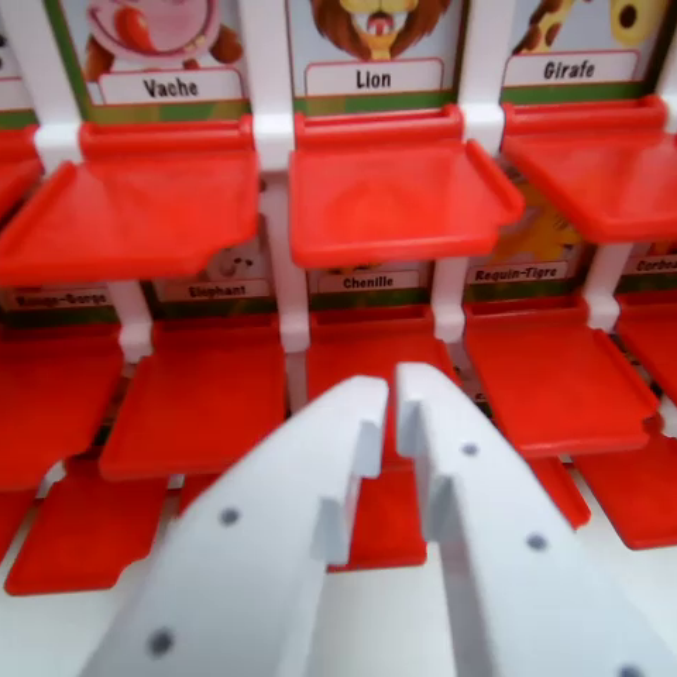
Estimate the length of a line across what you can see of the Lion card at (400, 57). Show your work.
Actual size ≈ 2.5 cm
Edge pixels: (292, 57), (459, 57)
Apparent size = 459 - 292 = 167 px
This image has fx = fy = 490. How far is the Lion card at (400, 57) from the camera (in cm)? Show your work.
Depth = focal length · actual size / apparent size = 490 · 2.5 / 167 = 7.3 cm
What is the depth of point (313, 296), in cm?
10.3
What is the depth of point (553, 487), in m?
0.12
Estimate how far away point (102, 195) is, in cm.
6.3
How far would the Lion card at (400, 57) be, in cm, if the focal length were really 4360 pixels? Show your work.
Depth = focal length · actual size / apparent size = 4360 · 2.5 / 167 = 65.3 cm
